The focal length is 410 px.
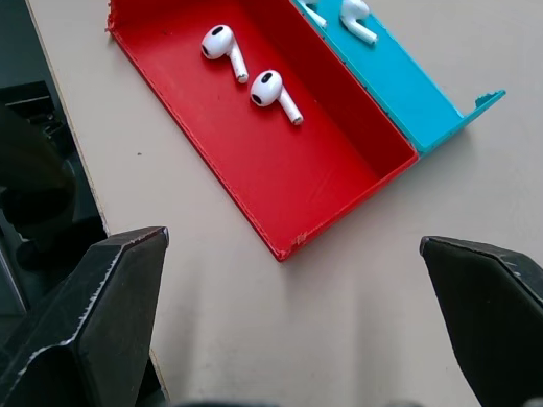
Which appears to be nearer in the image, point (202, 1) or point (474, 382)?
point (474, 382)

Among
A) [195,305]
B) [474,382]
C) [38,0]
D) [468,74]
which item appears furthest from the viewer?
[468,74]

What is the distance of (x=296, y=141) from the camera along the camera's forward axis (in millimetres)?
211

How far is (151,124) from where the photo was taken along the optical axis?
0.198 m

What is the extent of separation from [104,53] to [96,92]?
0.024m

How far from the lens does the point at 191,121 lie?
0.664ft

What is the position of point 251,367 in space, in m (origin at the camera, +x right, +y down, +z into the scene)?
(-0.008, 0.067, 0.165)

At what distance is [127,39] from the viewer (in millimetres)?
210

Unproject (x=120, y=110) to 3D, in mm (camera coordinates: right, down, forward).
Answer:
(-72, -45, 197)

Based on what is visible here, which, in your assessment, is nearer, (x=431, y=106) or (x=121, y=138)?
(x=121, y=138)

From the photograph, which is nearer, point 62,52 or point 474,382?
point 474,382

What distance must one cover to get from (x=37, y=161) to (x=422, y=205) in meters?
0.449

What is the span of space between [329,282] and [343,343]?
0.090ft

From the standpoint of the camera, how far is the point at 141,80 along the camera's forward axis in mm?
206

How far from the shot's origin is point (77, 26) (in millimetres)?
210

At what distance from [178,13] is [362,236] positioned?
0.152 meters

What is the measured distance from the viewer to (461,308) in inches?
3.37

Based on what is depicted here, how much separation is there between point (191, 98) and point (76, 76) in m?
0.055

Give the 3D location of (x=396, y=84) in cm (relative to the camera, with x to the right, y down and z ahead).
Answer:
(7.3, -7.0, 24.3)

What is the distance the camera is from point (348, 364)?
0.571 ft

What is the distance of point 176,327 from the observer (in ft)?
0.539

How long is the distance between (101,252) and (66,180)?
21.83 inches

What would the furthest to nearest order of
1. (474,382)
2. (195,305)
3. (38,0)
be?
(38,0) > (195,305) > (474,382)
